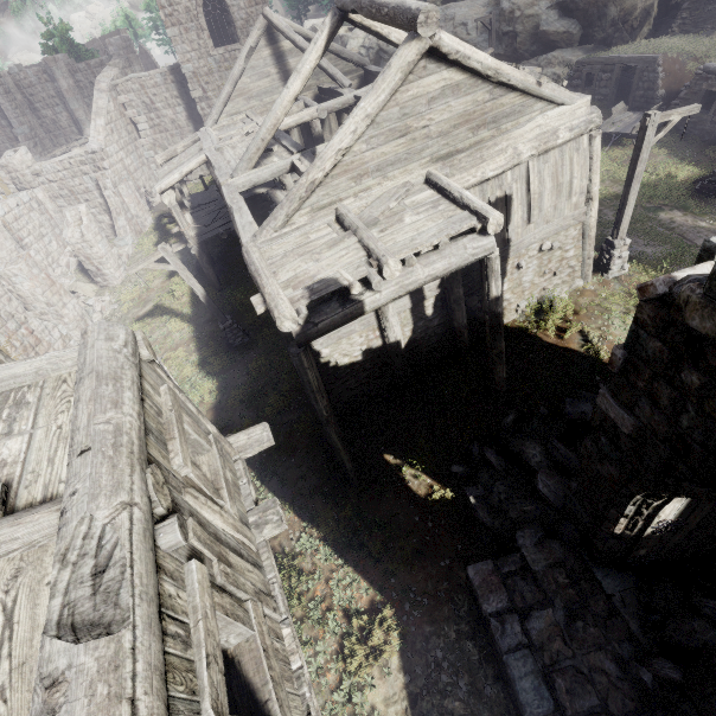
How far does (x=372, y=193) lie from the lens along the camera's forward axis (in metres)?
8.44

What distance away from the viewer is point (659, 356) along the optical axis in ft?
14.5

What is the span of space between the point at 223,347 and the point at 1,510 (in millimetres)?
13344

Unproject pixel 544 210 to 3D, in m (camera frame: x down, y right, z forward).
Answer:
(-4.12, 5.21, 10.48)

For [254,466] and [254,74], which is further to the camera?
[254,74]

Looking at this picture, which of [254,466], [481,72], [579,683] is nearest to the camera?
[579,683]

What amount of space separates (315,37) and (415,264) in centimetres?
760

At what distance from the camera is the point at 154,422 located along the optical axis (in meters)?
4.02

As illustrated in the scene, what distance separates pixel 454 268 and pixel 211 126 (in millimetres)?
16364

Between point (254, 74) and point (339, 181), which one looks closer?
point (339, 181)

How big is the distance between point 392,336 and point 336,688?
7943mm

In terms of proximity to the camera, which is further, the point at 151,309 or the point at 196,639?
the point at 151,309

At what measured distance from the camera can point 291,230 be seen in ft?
26.9

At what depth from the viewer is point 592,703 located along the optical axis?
6.06 metres

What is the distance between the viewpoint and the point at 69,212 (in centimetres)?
1973

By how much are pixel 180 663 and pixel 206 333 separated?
1563 centimetres

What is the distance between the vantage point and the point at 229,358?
1541 centimetres

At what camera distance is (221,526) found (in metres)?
4.23

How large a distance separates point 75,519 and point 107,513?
177 mm

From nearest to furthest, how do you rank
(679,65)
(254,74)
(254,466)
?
(254,466) < (254,74) < (679,65)

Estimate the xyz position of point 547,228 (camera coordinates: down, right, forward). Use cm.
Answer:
(-375, 544, 1083)

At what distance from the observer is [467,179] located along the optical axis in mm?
9042

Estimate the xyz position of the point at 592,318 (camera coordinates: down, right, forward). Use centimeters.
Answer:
(-125, 731, 1180)
